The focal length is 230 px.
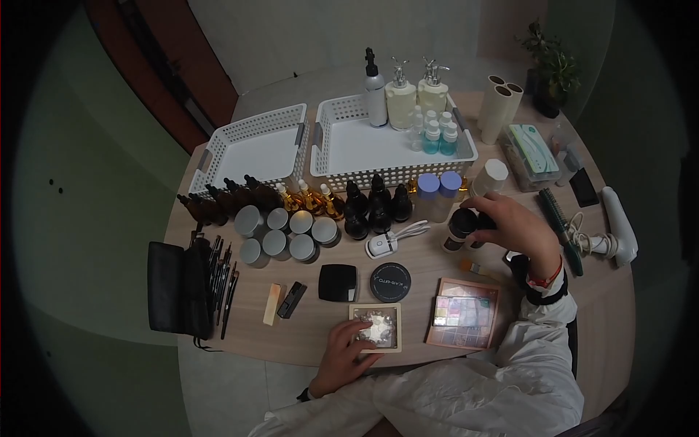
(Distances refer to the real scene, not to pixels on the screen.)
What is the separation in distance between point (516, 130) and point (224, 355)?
1648 millimetres

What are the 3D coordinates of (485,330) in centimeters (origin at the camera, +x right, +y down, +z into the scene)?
(23.0, 21.3, 30.3)

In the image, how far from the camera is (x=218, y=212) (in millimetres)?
480

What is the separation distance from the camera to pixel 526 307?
0.841 feet

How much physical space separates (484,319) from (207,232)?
0.669 metres

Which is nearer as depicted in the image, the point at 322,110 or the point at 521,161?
the point at 521,161

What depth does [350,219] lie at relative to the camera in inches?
14.72

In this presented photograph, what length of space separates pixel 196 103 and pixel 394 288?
2224mm

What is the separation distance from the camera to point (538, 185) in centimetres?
38.8

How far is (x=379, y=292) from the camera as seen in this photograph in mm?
360

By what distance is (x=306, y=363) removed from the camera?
1.264ft

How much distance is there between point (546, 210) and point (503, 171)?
169mm

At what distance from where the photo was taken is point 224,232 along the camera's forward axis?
1.656ft

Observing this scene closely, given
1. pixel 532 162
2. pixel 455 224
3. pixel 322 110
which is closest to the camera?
pixel 455 224

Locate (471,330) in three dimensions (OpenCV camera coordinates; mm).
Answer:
(201, 209, 309)

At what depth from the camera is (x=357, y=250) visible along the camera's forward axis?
1.394 ft

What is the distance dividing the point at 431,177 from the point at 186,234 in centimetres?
61.6

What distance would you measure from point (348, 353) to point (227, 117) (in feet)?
8.083

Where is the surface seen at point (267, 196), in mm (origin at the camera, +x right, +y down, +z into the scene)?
(-187, -27, 456)

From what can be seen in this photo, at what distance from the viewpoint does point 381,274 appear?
0.371m

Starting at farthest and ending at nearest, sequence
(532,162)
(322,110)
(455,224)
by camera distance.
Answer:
(322,110), (532,162), (455,224)

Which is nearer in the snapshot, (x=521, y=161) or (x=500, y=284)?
(x=500, y=284)

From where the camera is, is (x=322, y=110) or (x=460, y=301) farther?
(x=322, y=110)
